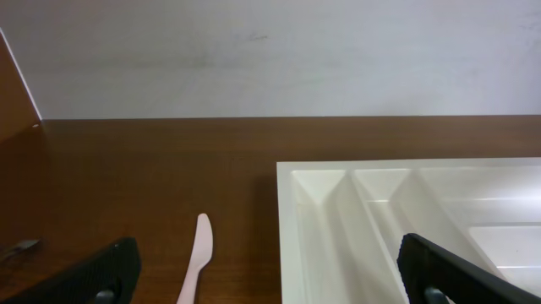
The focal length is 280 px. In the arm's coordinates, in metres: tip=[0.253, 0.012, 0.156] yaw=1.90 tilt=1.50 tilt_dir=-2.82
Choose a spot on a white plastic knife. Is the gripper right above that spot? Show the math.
White plastic knife: at (196, 266)
Spot straight below the gripper: below the picture
Error right in the picture ≈ -0.078 m
Error up in the picture ≈ 0.119 m
Picture right, in the arm's axes = (cos(yaw), sin(yaw)) = (cos(1.90), sin(1.90)) = (-0.323, 0.946)
Picture up, in the arm's axes = (-sin(yaw), cos(yaw)) = (-0.946, -0.323)
Move = error right · picture right + error up · picture up = -0.078 · (-0.323, 0.946) + 0.119 · (-0.946, -0.323) = (-0.087, -0.112) m
New position = tip + move = (0.253, 0.012) + (-0.087, -0.112) = (0.166, -0.100) m
Distance to move = √((-0.087)² + (-0.112)²) = 0.142 m
Lined up (within 0.02 m)? 0.142 ≥ 0.02, so no
